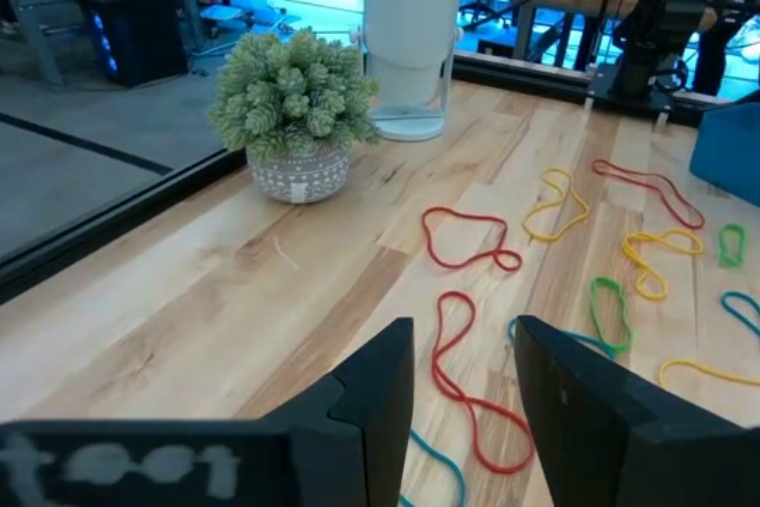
Out of the spiky green plant ball seen at 294,93 and the teal bin seen at 749,159, closest to the camera is the spiky green plant ball.
A grasp on the spiky green plant ball seen at 294,93 requires a jaw opening of about 9.3 centimeters.
The estimated length of the spiky green plant ball seen at 294,93 is 13.6 centimeters.
A string stretched from the teal bin seen at 749,159 to the spiky green plant ball seen at 294,93 would measure 46.4 centimeters.
